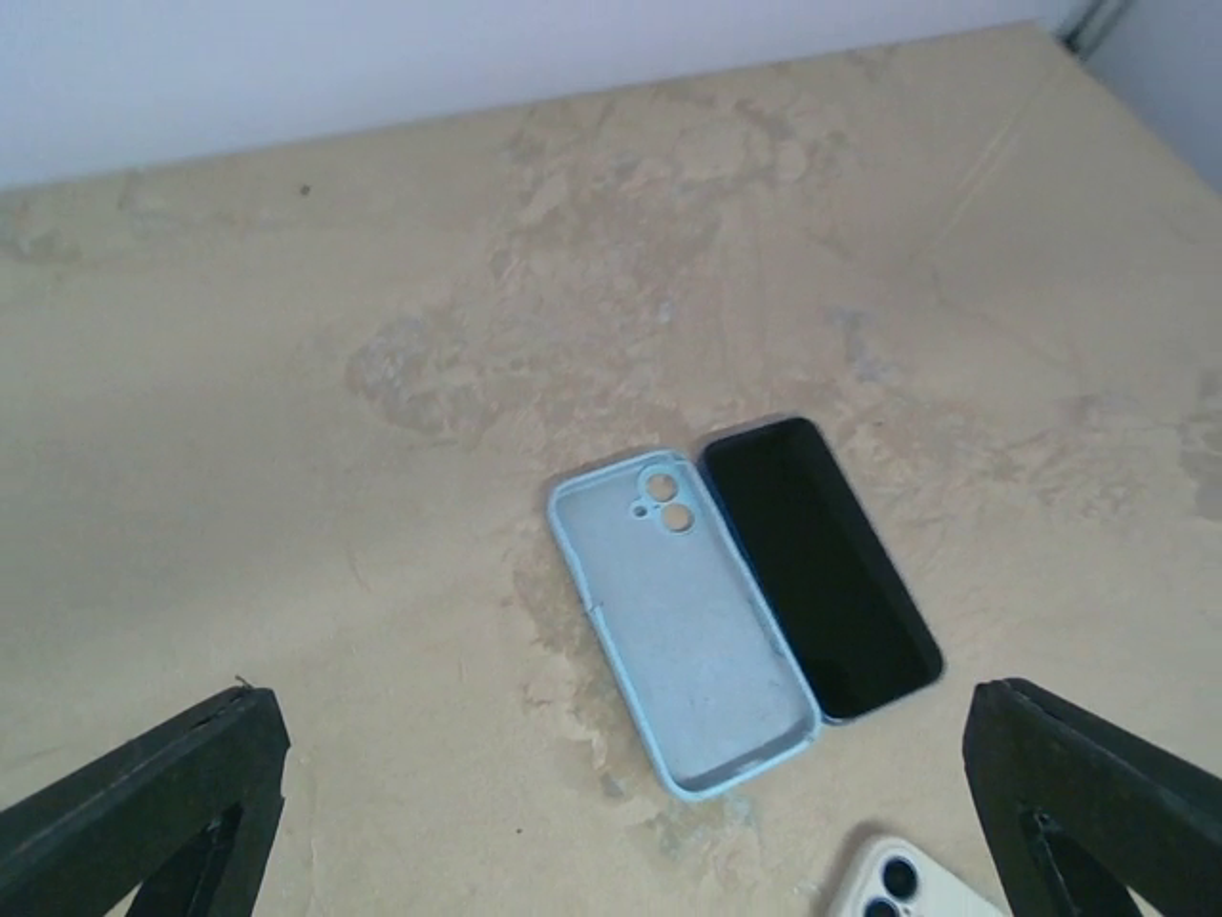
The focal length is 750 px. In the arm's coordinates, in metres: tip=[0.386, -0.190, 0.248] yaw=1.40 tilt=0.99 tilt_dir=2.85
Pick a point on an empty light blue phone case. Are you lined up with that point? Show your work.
Empty light blue phone case: at (682, 619)
Going straight down, the gripper lands at: (525, 845)
Offset right in the picture ≈ 0.068 m
Offset up in the picture ≈ 0.095 m
Picture right, in the arm's axes = (cos(yaw), sin(yaw)) = (cos(1.40), sin(1.40)) = (0.170, 0.985)
Picture up, in the arm's axes = (-sin(yaw), cos(yaw)) = (-0.985, 0.170)
Move = offset right · picture right + offset up · picture up = 0.068 · (0.170, 0.985) + 0.095 · (-0.985, 0.170) = (-0.082, 0.083) m
Target = tip + move = (0.386, -0.190) + (-0.082, 0.083) = (0.304, -0.107) m
Length of the move = √((-0.082)² + 0.083²) = 0.117 m
Lined up (within 0.02 m)? 0.117 ≥ 0.02, so no
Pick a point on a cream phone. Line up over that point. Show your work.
Cream phone: at (915, 885)
Going straight down, the gripper lands at: (525, 845)
Offset right in the picture ≈ 0.163 m
Offset up in the picture ≈ -0.015 m
Picture right, in the arm's axes = (cos(yaw), sin(yaw)) = (cos(1.40), sin(1.40)) = (0.170, 0.985)
Picture up, in the arm's axes = (-sin(yaw), cos(yaw)) = (-0.985, 0.170)
Move = offset right · picture right + offset up · picture up = 0.163 · (0.170, 0.985) + (-0.015) · (-0.985, 0.170) = (0.042, 0.158) m
Target = tip + move = (0.386, -0.190) + (0.042, 0.158) = (0.428, -0.032) m
Length of the move = √(0.042² + 0.158²) = 0.163 m
Lined up already (within 0.02 m)? 0.163 ≥ 0.02, so no
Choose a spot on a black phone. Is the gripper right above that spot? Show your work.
Black phone: at (821, 566)
Going straight down, the gripper lands at: (525, 845)
Offset right in the picture ≈ 0.139 m
Offset up in the picture ≈ 0.123 m
Picture right, in the arm's axes = (cos(yaw), sin(yaw)) = (cos(1.40), sin(1.40)) = (0.170, 0.985)
Picture up, in the arm's axes = (-sin(yaw), cos(yaw)) = (-0.985, 0.170)
Move = offset right · picture right + offset up · picture up = 0.139 · (0.170, 0.985) + 0.123 · (-0.985, 0.170) = (-0.098, 0.158) m
Target = tip + move = (0.386, -0.190) + (-0.098, 0.158) = (0.288, -0.032) m
Length of the move = √((-0.098)² + 0.158²) = 0.186 m
Lined up (within 0.02 m)? 0.186 ≥ 0.02, so no
